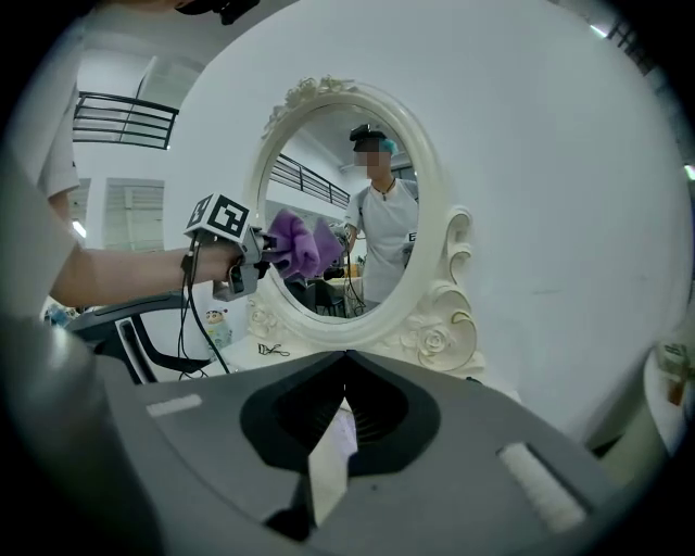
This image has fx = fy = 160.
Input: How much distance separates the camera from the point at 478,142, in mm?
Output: 207 mm
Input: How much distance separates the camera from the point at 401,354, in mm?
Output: 317 mm
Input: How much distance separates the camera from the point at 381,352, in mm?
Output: 337 mm
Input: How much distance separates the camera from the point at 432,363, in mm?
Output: 286 mm
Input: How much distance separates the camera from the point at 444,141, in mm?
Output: 231 mm
